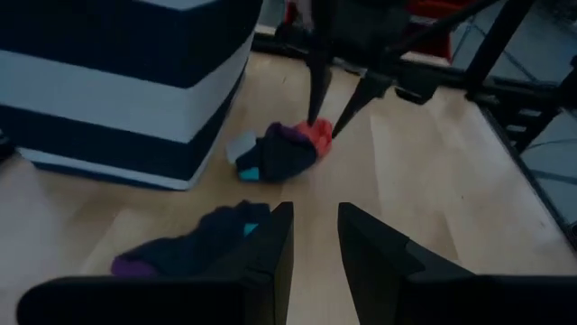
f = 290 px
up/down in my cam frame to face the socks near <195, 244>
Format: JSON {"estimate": "down"}
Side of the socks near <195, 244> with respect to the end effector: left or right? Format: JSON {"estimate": "left"}
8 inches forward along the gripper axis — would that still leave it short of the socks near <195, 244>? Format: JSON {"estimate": false}
